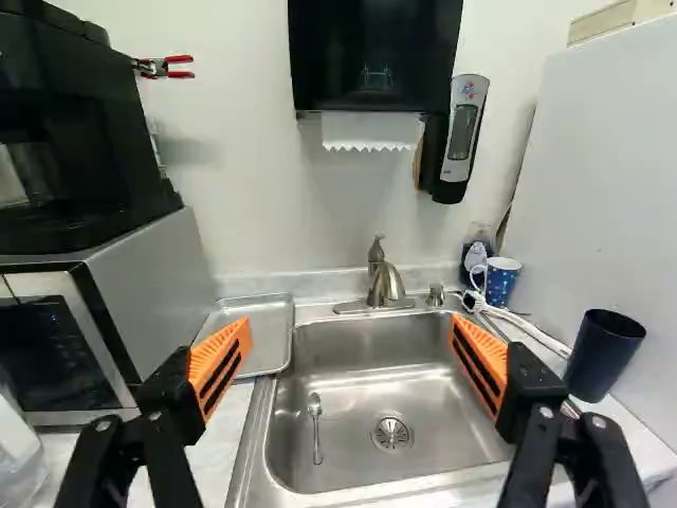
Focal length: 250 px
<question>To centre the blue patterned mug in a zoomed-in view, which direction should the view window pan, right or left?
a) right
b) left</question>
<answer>a</answer>
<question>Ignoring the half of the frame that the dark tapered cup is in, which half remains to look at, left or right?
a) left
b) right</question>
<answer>a</answer>
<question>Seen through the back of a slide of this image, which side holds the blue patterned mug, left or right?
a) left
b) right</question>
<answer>a</answer>
